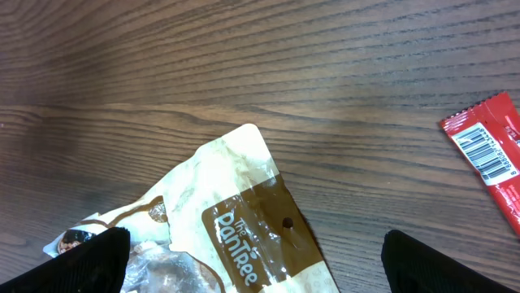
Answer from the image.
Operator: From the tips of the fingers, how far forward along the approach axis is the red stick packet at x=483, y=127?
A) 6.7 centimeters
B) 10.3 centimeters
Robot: A
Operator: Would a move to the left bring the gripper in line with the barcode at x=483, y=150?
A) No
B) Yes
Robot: A
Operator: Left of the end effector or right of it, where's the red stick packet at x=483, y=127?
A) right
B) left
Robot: A
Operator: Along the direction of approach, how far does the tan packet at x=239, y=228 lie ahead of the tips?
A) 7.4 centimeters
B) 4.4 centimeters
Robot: A
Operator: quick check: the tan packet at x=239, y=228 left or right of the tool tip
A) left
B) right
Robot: A
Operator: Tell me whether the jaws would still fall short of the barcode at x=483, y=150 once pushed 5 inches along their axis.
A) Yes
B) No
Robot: B
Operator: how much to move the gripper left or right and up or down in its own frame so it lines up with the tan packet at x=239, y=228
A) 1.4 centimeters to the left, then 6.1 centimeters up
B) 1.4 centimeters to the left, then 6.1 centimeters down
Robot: B
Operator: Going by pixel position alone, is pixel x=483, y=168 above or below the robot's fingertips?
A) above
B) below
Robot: A
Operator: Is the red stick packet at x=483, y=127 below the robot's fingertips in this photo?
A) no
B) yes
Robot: A
